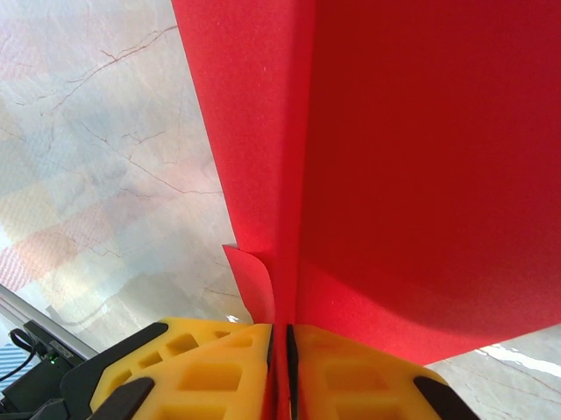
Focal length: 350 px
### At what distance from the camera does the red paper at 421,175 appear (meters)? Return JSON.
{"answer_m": 0.076}

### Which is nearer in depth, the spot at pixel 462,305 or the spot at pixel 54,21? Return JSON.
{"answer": "spot at pixel 462,305"}

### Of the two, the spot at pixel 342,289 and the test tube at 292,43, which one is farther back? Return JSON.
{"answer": null}

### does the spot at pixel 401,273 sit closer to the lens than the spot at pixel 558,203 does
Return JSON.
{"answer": false}

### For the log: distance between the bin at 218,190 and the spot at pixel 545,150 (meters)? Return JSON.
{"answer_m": null}

